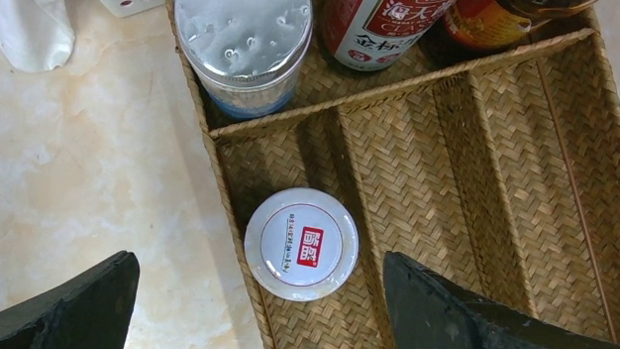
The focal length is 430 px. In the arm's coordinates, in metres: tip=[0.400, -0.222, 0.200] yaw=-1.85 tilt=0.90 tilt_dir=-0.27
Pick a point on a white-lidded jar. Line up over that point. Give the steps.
White-lidded jar: pixel (302, 239)
Spot straight below the gripper: (260, 247)
Offset right in the picture ≈ 0.023 m
Offset up in the picture ≈ 0.004 m
Picture right, in the arm's axes = (cos(yaw), sin(yaw)) = (cos(-1.85), sin(-1.85)) = (-0.276, -0.961)
Picture up, in the arm's axes = (-sin(yaw), cos(yaw)) = (0.961, -0.276)
Move = offset right × picture right + offset up × picture up = 0.023 × (-0.276, -0.961) + 0.004 × (0.961, -0.276) = (-0.003, -0.023) m
Target = tip + move = (0.400, -0.222) + (-0.003, -0.023) = (0.397, -0.245) m
Distance to move = √((-0.003)² + (-0.023)²) = 0.023 m
Lined up before the move (within 0.02 m)? 0.023 ≥ 0.02, so no
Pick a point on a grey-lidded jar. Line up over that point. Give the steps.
Grey-lidded jar: pixel (244, 13)
Spot straight below the gripper: (260, 247)
Offset right in the picture ≈ -0.006 m
Offset up in the picture ≈ 0.098 m
Picture right, in the arm's axes = (cos(yaw), sin(yaw)) = (cos(-1.85), sin(-1.85)) = (-0.276, -0.961)
Picture up, in the arm's axes = (-sin(yaw), cos(yaw)) = (0.961, -0.276)
Move = offset right × picture right + offset up × picture up = -0.006 × (-0.276, -0.961) + 0.098 × (0.961, -0.276) = (0.096, -0.021) m
Target = tip + move = (0.400, -0.222) + (0.096, -0.021) = (0.496, -0.243) m
Distance to move = √(0.096² + (-0.021)²) = 0.098 m
Lined up before the move (within 0.02 m)? 0.098 ≥ 0.02, so no
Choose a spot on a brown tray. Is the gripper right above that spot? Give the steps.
Brown tray: pixel (471, 155)
Spot straight below the gripper: (260, 247)
Offset right in the picture ≈ 0.143 m
Offset up in the picture ≈ 0.059 m
Picture right, in the arm's axes = (cos(yaw), sin(yaw)) = (cos(-1.85), sin(-1.85)) = (-0.276, -0.961)
Picture up, in the arm's axes = (-sin(yaw), cos(yaw)) = (0.961, -0.276)
Move = offset right × picture right + offset up × picture up = 0.143 × (-0.276, -0.961) + 0.059 × (0.961, -0.276) = (0.017, -0.154) m
Target = tip + move = (0.400, -0.222) + (0.017, -0.154) = (0.417, -0.376) m
Distance to move = √(0.017² + (-0.154)²) = 0.155 m
Lined up (within 0.02 m)? 0.155 ≥ 0.02, so no
